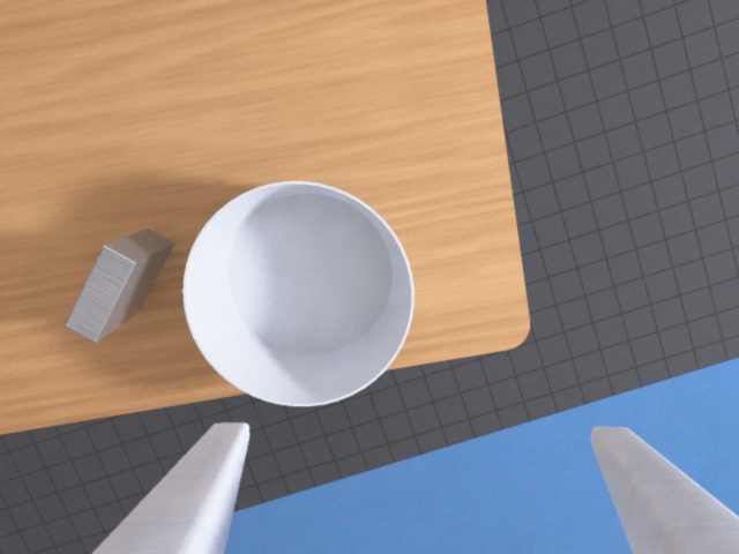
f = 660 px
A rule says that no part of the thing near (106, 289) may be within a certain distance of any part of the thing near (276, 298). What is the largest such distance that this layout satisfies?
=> Roughly 2.3 centimetres.
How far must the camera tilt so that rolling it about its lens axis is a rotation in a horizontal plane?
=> Roughly 12 degrees.
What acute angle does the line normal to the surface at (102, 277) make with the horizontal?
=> Roughly 90 degrees.
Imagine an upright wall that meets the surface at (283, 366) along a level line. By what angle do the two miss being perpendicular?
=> Roughly 80 degrees.
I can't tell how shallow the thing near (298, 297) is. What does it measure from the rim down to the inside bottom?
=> Roughly 5.7 centimetres.
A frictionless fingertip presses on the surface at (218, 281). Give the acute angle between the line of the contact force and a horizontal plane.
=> Roughly 10 degrees.
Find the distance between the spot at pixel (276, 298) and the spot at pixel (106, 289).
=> Roughly 10.1 centimetres.
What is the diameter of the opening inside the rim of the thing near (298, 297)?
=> Roughly 11.8 centimetres.
